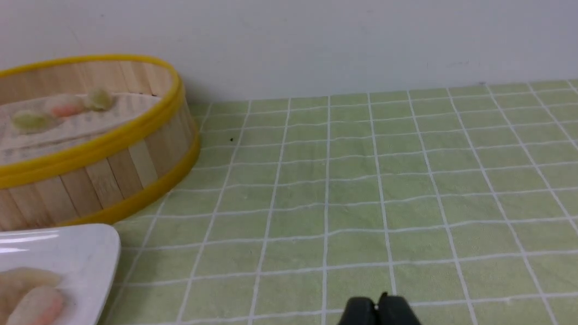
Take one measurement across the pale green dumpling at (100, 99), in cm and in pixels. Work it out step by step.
True size: about 2.8 cm
Edge pixels: (85, 99), (112, 99)
Apparent size = 112 - 85 = 27 px
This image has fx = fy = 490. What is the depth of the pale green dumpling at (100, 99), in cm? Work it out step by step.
Depth = focal length * true size / apparent size = 490 * 2.8 / 27 = 50.8 cm
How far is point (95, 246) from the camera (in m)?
0.346
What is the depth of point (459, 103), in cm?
53.6
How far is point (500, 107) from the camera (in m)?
0.519
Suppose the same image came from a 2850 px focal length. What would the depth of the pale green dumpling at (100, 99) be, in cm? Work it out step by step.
Depth = focal length * true size / apparent size = 2850 * 2.8 / 27 = 295.6 cm
